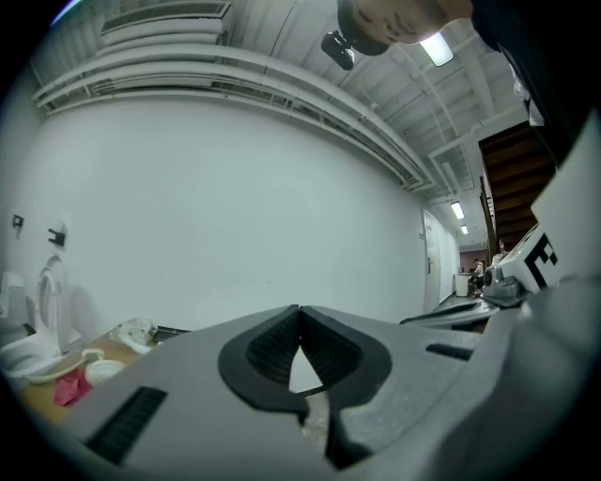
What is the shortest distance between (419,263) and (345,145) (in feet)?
6.997

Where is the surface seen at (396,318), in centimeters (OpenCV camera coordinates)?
(124.7, 102.3, 147.1)

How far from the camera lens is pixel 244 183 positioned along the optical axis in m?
0.922

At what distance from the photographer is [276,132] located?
1.098 meters

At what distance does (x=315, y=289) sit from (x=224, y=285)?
64.0 cm

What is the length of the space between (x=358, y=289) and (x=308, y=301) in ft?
1.745

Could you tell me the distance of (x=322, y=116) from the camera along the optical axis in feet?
3.749

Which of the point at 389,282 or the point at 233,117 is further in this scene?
the point at 389,282

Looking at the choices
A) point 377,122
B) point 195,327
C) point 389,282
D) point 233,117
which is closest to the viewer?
point 195,327

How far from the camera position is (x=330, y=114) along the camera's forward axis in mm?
1097

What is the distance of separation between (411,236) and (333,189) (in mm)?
1617

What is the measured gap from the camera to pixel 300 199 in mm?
1097

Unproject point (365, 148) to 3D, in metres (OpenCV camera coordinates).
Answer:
(0.764, -1.050, 1.390)

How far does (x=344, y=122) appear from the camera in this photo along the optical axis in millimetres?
1179

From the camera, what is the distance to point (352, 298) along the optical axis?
1180mm

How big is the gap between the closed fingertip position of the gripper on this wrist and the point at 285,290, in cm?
88.3

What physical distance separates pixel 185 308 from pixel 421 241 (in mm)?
3158

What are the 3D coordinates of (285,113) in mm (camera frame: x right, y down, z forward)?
(-140, -1213, 1089)

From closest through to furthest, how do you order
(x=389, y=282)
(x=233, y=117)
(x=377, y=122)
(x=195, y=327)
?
(x=195, y=327) < (x=233, y=117) < (x=377, y=122) < (x=389, y=282)

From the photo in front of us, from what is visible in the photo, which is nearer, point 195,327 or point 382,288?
point 195,327

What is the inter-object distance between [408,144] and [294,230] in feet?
5.907

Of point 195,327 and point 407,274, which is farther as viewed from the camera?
point 407,274

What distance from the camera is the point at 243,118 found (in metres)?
0.981

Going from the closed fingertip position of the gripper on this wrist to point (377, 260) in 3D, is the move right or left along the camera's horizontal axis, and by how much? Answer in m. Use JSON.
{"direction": "right", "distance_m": 0.820}

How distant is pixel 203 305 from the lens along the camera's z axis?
703mm

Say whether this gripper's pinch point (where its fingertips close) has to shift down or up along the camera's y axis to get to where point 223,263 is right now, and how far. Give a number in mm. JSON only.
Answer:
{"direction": "down", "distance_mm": 93}

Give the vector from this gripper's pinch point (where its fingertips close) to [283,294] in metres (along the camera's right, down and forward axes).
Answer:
(-0.121, 0.322, 0.815)
